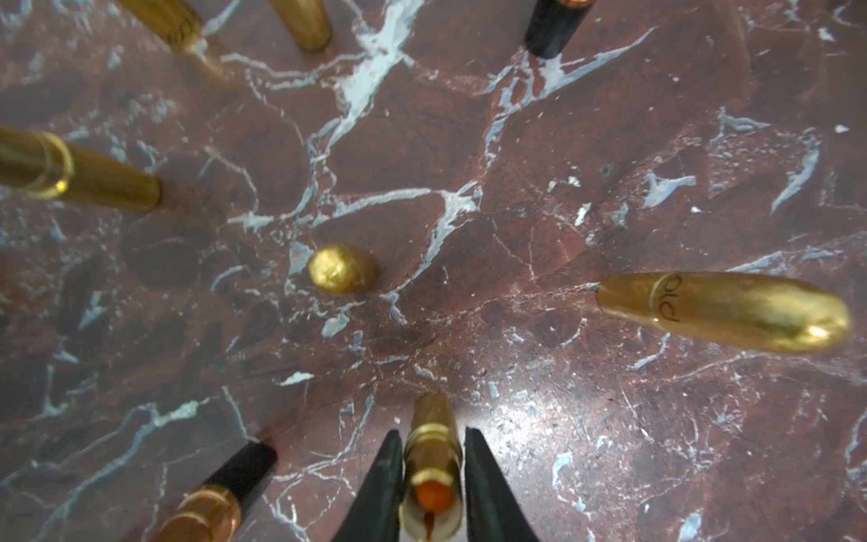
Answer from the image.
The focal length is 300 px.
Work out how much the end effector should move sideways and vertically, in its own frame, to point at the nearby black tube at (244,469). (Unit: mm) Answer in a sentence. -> The alignment correction needed for the nearby black tube at (244,469) in the gripper's frame is 72 millimetres to the left and 28 millimetres down.
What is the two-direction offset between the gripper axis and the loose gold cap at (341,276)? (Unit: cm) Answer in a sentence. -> To center the loose gold cap at (341,276) on the tool axis, the gripper moves 3.0 centimetres to the left and 4.1 centimetres up.
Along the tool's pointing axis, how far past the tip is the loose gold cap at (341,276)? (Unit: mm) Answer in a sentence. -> The forward offset of the loose gold cap at (341,276) from the gripper's fingertips along the gripper's pointing direction is 26 millimetres.
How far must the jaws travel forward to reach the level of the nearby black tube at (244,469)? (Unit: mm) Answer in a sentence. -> Measured along the approach axis, the fingertips are short of the nearby black tube at (244,469) by 9 millimetres.
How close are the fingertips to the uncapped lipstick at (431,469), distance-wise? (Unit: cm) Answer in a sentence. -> The uncapped lipstick at (431,469) lies roughly 1.5 centimetres from the fingertips.
